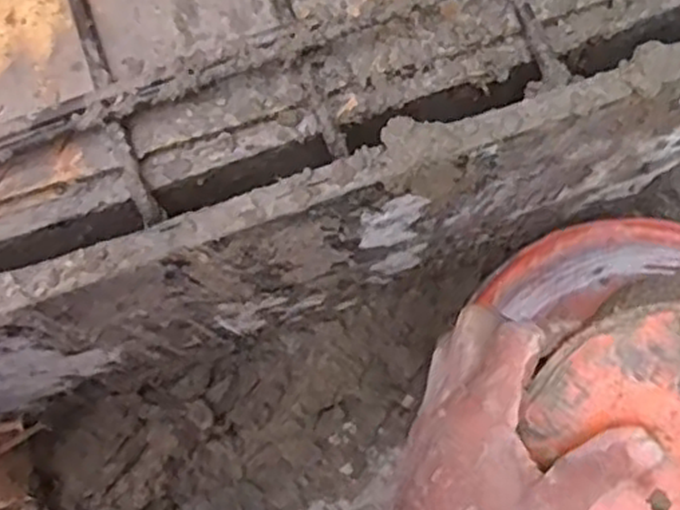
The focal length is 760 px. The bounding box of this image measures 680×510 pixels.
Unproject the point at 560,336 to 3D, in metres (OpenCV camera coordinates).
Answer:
(0.112, 0.040, 0.377)

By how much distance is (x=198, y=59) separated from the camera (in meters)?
0.450

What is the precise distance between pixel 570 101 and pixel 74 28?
1.038ft

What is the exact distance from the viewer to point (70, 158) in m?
0.470

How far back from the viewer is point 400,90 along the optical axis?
0.461 metres

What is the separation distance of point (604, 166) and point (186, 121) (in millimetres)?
257

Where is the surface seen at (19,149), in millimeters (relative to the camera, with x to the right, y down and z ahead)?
(-180, -62, 454)

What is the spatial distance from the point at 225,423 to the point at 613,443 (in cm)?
35.0

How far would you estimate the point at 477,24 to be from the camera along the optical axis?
46.2 cm

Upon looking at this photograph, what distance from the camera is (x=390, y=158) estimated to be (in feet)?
1.150

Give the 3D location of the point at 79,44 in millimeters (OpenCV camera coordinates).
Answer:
(-159, -132, 485)

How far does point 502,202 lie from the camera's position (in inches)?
17.93

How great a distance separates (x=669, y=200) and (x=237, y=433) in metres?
0.404

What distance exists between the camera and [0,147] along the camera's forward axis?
0.451 metres

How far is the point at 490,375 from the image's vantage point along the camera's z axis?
14.03 inches

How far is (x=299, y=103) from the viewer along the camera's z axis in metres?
0.465

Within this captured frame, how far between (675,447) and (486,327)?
108 millimetres

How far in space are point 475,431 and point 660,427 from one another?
0.098 metres
